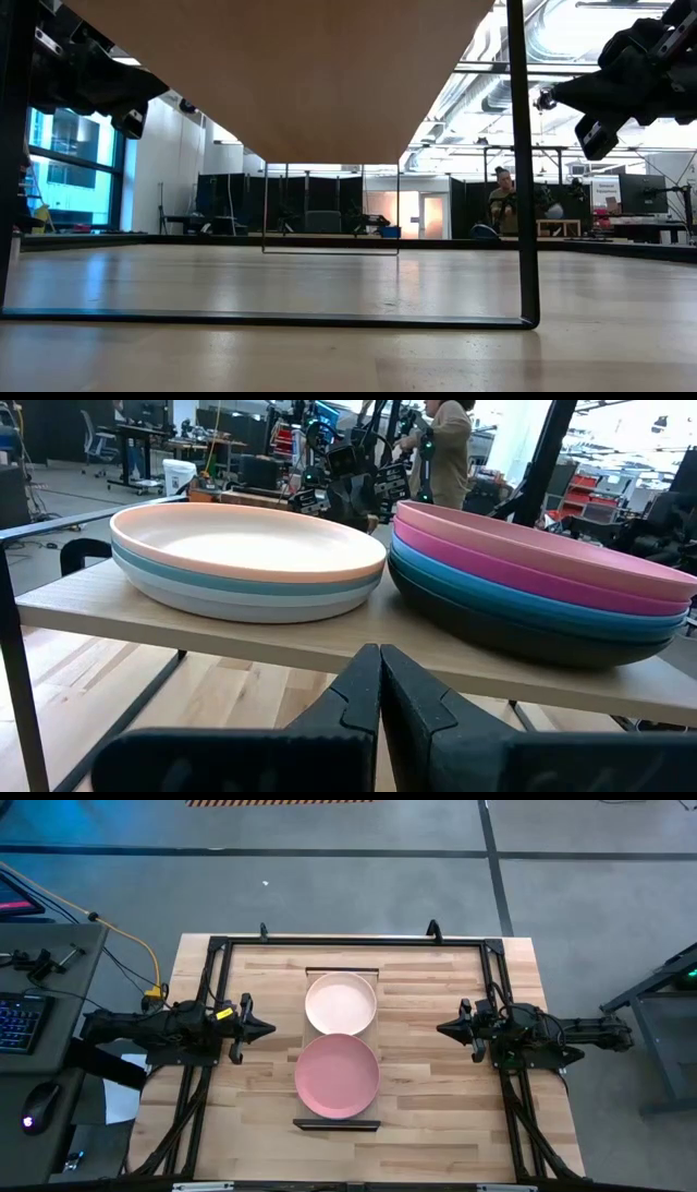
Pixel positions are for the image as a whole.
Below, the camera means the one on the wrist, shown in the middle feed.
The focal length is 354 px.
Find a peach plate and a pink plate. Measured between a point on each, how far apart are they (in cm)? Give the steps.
Peach plate: at (249, 541), depth ≈ 31.9 cm
Pink plate: at (545, 552), depth ≈ 18.0 cm
Gap across the image ≈ 19.3 cm
Depth gap = 31.9 − 18.0 = 13.9 cm
Straight-line distance = √(gap across the image² + depth gap²) = √(19.3² + 13.9²) = 23.8 cm
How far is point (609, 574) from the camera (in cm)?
17.8
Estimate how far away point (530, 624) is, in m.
0.195
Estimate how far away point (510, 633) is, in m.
0.202
